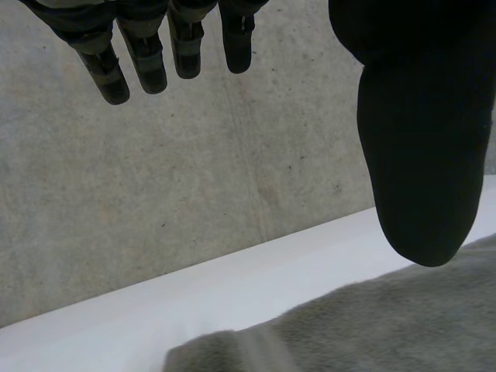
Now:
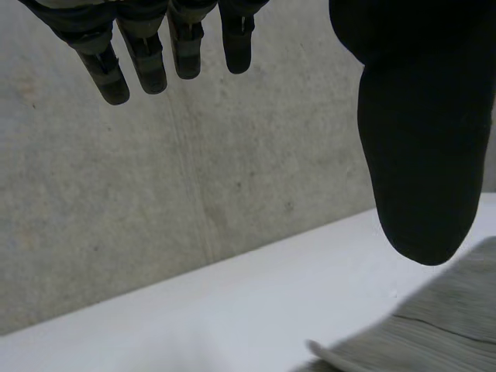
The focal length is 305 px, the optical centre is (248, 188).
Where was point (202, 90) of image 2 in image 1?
[255, 78]
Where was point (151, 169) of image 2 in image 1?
[210, 153]
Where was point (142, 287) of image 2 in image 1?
[204, 261]
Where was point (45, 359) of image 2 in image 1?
[133, 313]
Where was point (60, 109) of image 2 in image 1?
[132, 99]
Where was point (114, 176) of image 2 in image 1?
[178, 159]
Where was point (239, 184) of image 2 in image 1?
[290, 166]
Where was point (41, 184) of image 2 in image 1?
[117, 167]
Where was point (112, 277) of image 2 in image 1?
[177, 251]
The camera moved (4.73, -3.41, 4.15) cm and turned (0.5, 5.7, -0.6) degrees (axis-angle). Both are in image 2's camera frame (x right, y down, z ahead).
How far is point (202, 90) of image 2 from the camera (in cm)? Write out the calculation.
Same point in image 1: (255, 78)
Lens distortion: small
Corrected for the turn = (255, 78) rotated by (-0.5, -5.7, 0.6) degrees = (226, 81)
Disparity in x = 226 - 202 = 24 px
Pixels from centre = 226 - 248 = -22 px
Depth = (focal length · move right - pixels from centre · move ahead) / disparity = (305 · 4.73 - (-22) · 4.15) / 24 = (1442.65 - (-91.3)) / 24 = 1533.95 / 24 = 63.9 cm
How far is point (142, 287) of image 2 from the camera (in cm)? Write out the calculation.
Same point in image 1: (204, 261)
Lens distortion: small
Corrected for the turn = (204, 261) rotated by (-0.5, -5.7, 0.6) degrees = (172, 265)
Disparity in x = 172 - 142 = 30 px
Pixels from centre = 172 - 248 = -76 px
Depth = (focal length · move right - pixels from centre · move ahead) / disparity = (305 · 4.73 - (-76) · 4.15) / 30 = (1442.65 - (-315.4)) / 30 = 1758.05 / 30 = 58.6 cm
